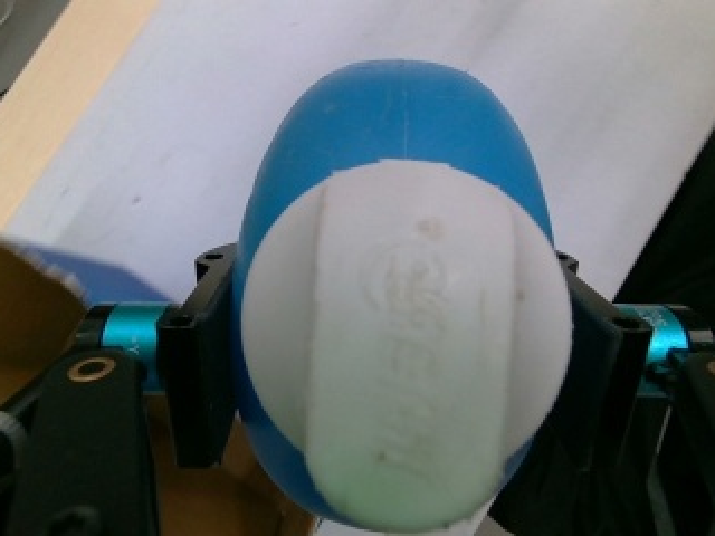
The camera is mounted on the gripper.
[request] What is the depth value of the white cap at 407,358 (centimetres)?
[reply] Depth: 5.8cm.
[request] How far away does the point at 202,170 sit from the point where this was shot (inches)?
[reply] 17.4in or so.
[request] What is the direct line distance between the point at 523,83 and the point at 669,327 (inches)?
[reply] I'd say 16.6in.
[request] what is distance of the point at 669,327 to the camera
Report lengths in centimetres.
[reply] The camera is 8.6cm from the point at 669,327.
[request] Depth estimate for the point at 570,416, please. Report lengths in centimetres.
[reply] Somewhere near 9.0cm.
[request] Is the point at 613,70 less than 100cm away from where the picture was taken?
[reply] Yes
